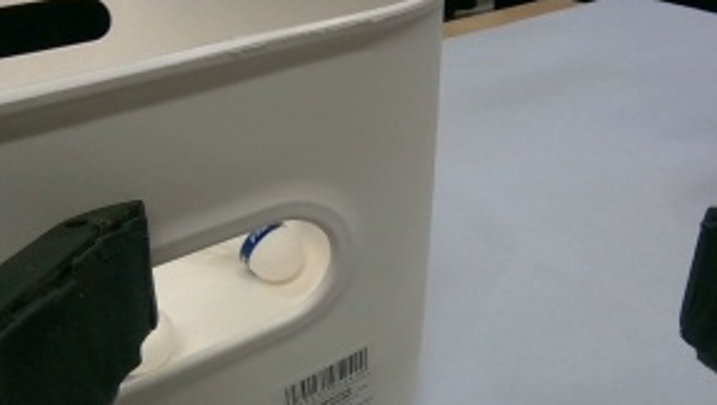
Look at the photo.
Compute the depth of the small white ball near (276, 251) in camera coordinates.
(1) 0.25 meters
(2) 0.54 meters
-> 1
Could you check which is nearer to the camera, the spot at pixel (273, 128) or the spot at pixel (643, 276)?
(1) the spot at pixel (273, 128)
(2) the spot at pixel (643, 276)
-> 1
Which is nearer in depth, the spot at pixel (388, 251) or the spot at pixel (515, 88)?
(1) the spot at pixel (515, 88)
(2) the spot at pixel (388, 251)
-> 2
